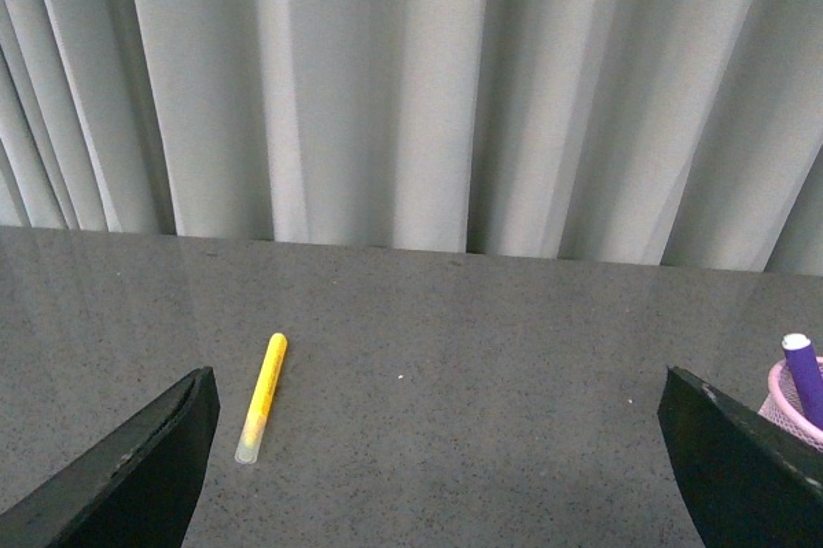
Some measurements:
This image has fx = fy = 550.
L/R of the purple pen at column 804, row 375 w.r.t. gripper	Right
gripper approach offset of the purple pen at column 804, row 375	18 centimeters
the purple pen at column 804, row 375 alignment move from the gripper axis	25 centimeters to the right; 15 centimeters down
